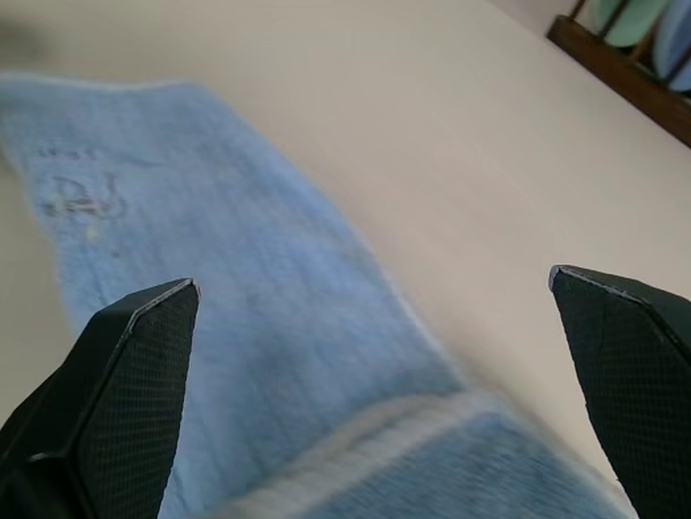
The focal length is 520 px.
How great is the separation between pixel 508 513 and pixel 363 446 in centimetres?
4.5

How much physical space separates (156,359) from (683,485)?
75mm

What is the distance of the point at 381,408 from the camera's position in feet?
0.555

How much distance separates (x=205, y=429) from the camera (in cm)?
14.9

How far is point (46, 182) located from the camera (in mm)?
201

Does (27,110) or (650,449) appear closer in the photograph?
(650,449)

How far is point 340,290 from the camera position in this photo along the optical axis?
7.97 inches

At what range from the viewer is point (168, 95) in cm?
26.0

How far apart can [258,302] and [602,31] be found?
0.421m

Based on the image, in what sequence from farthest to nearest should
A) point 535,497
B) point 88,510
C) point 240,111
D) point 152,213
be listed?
point 240,111, point 152,213, point 535,497, point 88,510

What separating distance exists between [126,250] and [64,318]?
0.111 ft

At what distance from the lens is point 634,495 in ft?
0.256

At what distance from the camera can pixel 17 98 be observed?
0.229 m

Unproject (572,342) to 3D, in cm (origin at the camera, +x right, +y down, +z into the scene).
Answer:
(4.2, 1.5, 9.8)

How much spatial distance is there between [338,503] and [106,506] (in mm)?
92

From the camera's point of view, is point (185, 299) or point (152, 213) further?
point (152, 213)

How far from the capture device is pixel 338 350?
0.598 ft

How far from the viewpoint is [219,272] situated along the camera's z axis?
7.53 inches

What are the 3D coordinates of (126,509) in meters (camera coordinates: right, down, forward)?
(-0.029, 0.033, 0.067)

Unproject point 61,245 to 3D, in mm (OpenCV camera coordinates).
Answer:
(-102, -5, 183)

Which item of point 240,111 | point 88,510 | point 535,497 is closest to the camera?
point 88,510

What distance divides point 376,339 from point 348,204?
0.076m

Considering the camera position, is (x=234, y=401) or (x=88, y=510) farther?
(x=234, y=401)
